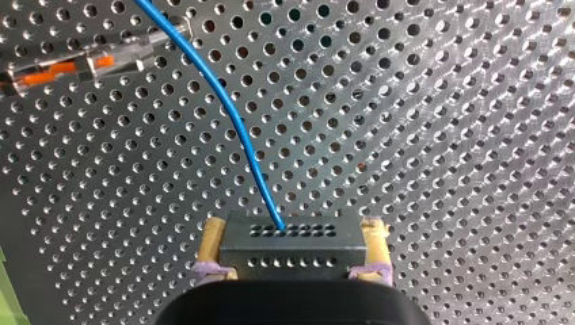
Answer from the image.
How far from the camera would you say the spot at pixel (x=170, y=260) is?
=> About 37.0 centimeters.
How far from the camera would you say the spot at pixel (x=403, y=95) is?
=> About 30.2 centimeters.
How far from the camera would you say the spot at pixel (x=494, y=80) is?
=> About 29.8 centimeters.
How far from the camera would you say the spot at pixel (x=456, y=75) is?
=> About 29.6 centimeters.
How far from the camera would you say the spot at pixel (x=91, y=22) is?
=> About 28.7 centimeters.
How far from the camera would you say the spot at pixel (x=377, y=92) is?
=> About 30.2 centimeters.
